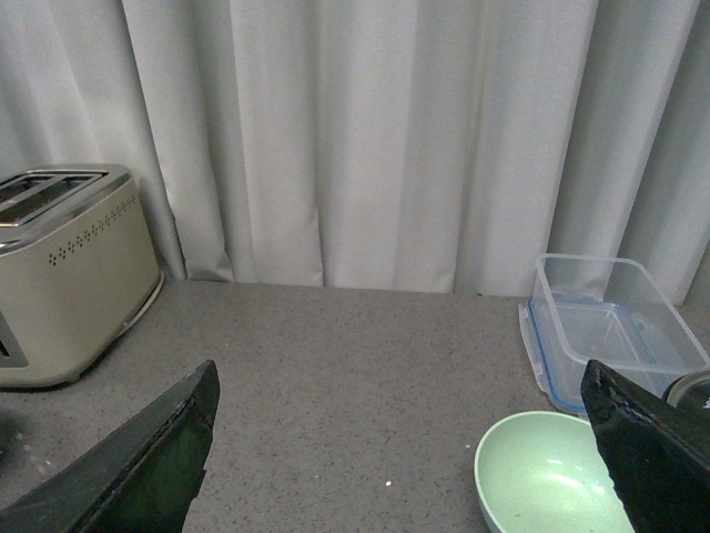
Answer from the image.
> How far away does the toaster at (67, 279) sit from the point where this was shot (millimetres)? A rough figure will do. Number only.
466
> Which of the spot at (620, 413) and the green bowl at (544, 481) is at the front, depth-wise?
spot at (620, 413)
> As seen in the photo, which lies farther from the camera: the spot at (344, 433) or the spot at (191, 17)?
spot at (191, 17)
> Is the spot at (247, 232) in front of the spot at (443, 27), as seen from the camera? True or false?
False.
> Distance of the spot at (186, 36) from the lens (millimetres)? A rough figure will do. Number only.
507
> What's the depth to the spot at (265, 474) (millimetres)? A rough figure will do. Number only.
395
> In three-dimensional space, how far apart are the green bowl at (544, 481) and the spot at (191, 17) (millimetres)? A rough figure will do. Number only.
604
